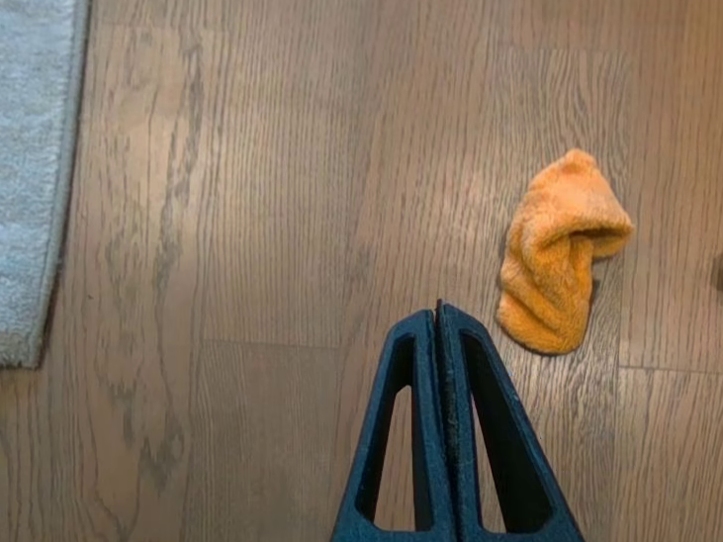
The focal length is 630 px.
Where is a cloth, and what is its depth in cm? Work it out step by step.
Location: (573, 226)
Edge pixels: (518, 341), (598, 169)
Span in pixels = √((598 - 518)² + (341 - 169)²) = 190 px
Real span ≈ 16.2 cm
Distance = focal length × real span / span in pixels = 630 × 16.2 / 190 = 53.7 cm
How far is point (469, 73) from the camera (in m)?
0.590
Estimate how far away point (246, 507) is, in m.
0.569
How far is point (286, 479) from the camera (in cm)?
56.9
